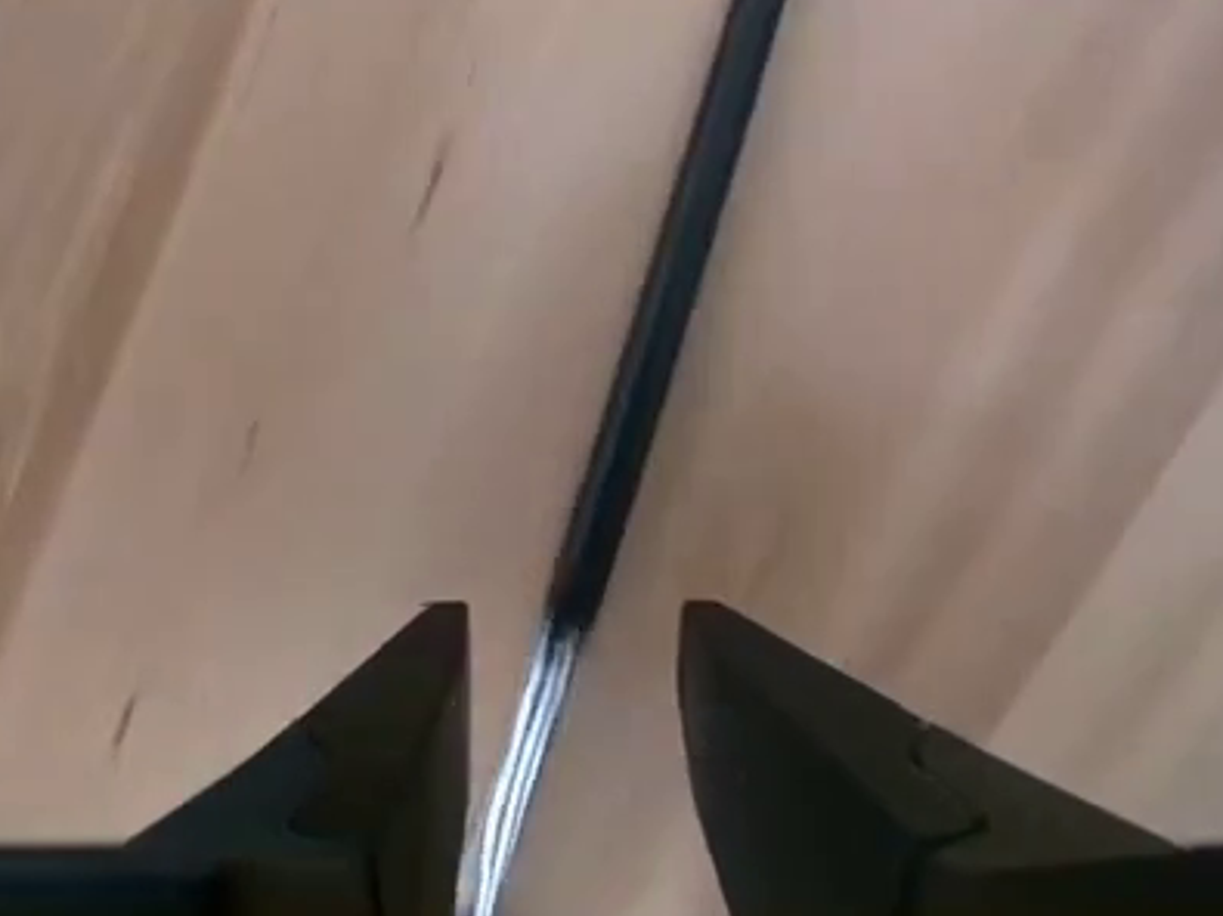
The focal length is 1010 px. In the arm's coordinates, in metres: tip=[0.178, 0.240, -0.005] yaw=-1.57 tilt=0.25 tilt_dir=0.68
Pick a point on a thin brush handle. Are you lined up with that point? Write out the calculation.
Thin brush handle: at (667, 320)
Spot straight below the gripper: (588, 621)
Offset right in the picture ≈ 0.009 m
Offset up in the picture ≈ 0.036 m
Picture right, in the arm's axes = (cos(yaw), sin(yaw)) = (cos(-1.57), sin(-1.57)) = (0.001, -1.000)
Picture up, in the arm's axes = (-sin(yaw), cos(yaw)) = (1.000, 0.001)
Move = offset right × picture right + offset up × picture up = 0.009 × (0.001, -1.000) + 0.036 × (1.000, 0.001) = (0.036, -0.009) m
Target = tip + move = (0.178, 0.240) + (0.036, -0.009) = (0.214, 0.231) m
Length of the move = √(0.036² + (-0.009)²) = 0.037 m
Lined up (within 0.02 m)? 0.037 ≥ 0.02, so no
